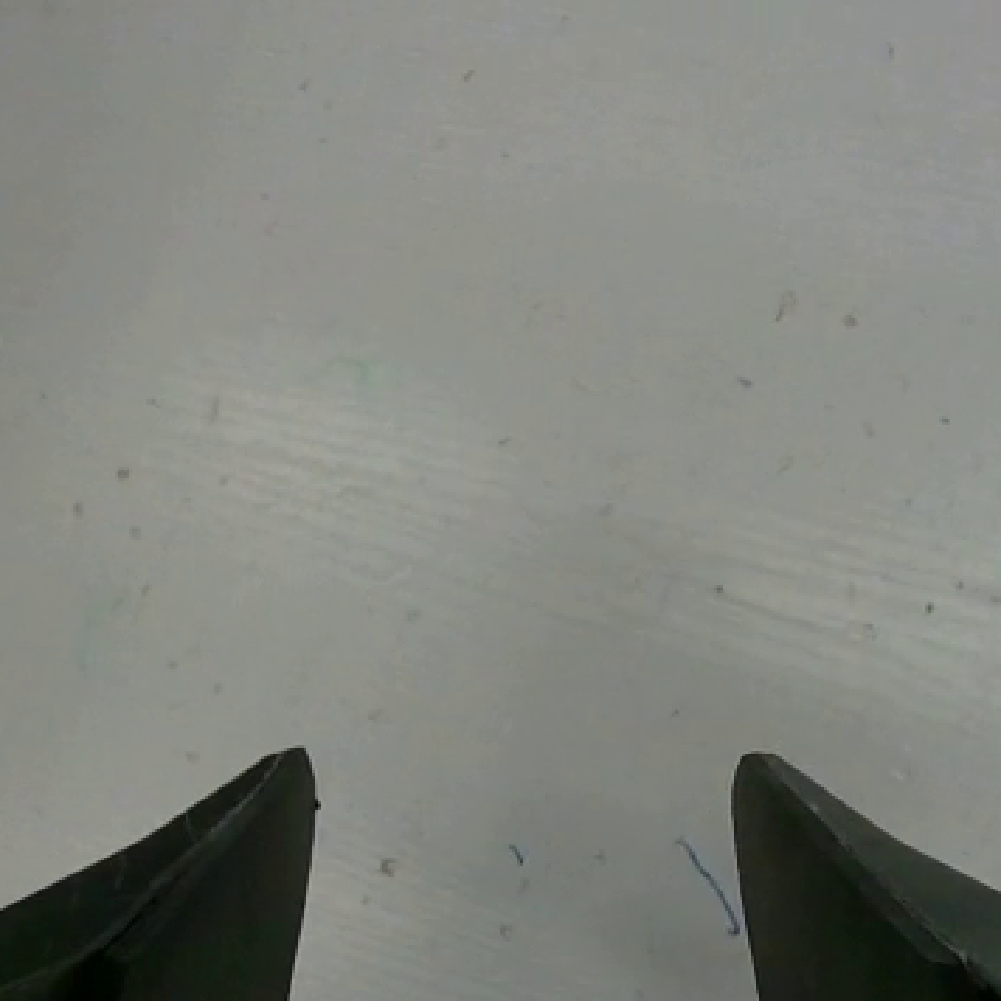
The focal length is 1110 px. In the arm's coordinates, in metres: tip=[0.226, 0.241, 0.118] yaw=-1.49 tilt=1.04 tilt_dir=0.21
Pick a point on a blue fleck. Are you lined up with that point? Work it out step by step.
Blue fleck: pixel (687, 847)
Spot straight below the gripper: (628, 796)
Gap right in the image: about 0.013 m
Gap up in the image: about -0.012 m
Image right, in the arm's axes = (cos(yaw), sin(yaw)) = (cos(-1.49), sin(-1.49)) = (0.081, -0.997)
Image up, in the arm's axes = (-sin(yaw), cos(yaw)) = (0.997, 0.081)
Move = gap right * image right + gap up * image up = 0.013 * (0.081, -0.997) + (-0.012) * (0.997, 0.081) = (-0.011, -0.014) m
New position = tip + move = (0.226, 0.241) + (-0.011, -0.014) = (0.215, 0.227) m
Length of the move = sqrt((-0.011)^2 + (-0.014)^2) = 0.018 m
Lined up (within 0.02 m)? 0.018 < 0.02, so yes
